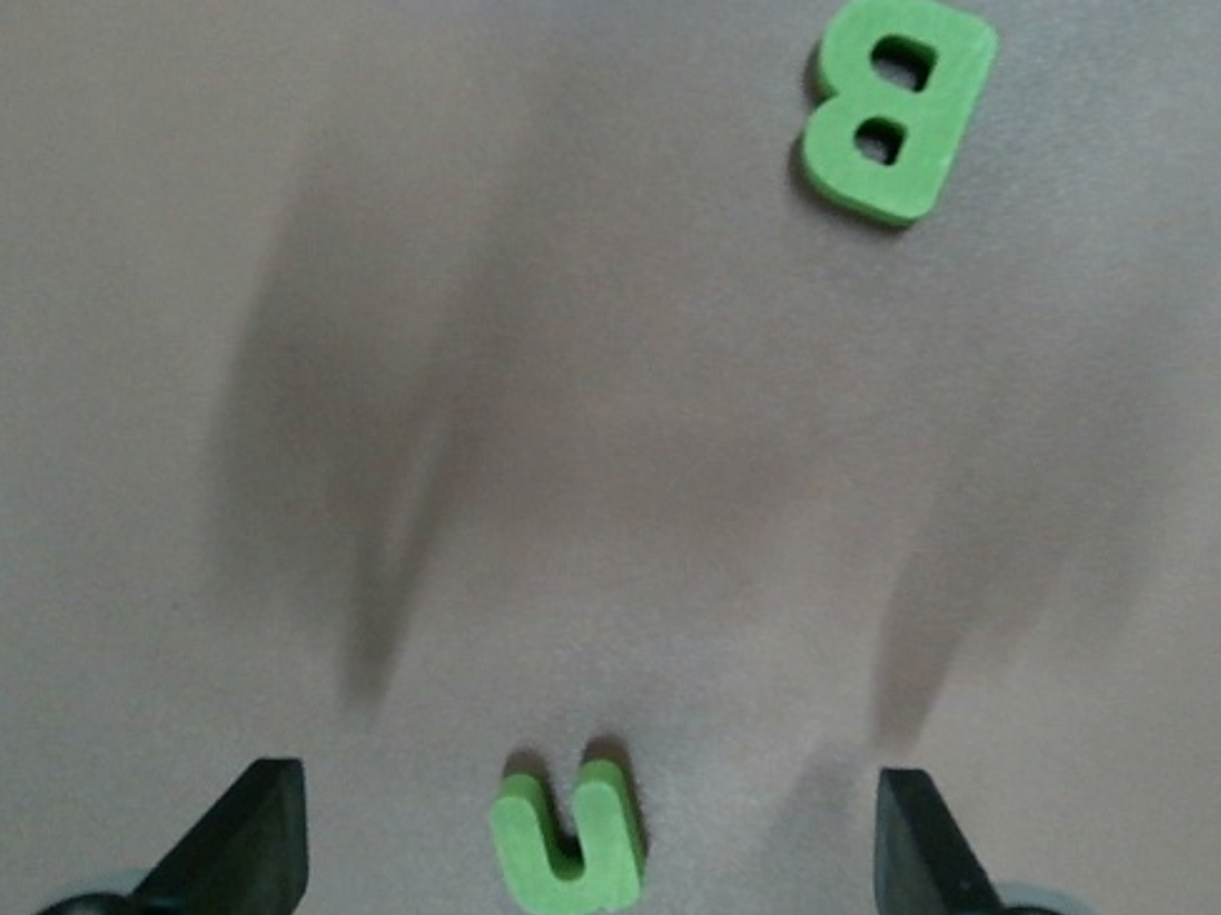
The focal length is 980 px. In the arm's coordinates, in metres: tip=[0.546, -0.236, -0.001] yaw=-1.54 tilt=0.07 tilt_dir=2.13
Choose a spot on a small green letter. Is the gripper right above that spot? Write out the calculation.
Small green letter: at (901, 33)
Going straight down, the gripper lands at: (593, 814)
Gap right in the image ≈ 0.050 m
Gap up in the image ≈ 0.124 m
Image right, in the arm's axes = (cos(yaw), sin(yaw)) = (cos(-1.54), sin(-1.54)) = (0.031, -1.000)
Image up, in the arm's axes = (-sin(yaw), cos(yaw)) = (1.000, 0.031)
Move = gap right * image right + gap up * image up = 0.050 * (0.031, -1.000) + 0.124 * (1.000, 0.031) = (0.126, -0.046) m
Goal = tip + move = (0.546, -0.236) + (0.126, -0.046) = (0.672, -0.282) m
Length of the move = sqrt(0.126^2 + (-0.046)^2) = 0.134 m
Lined up (within 0.02 m)? 0.134 >= 0.02, so no
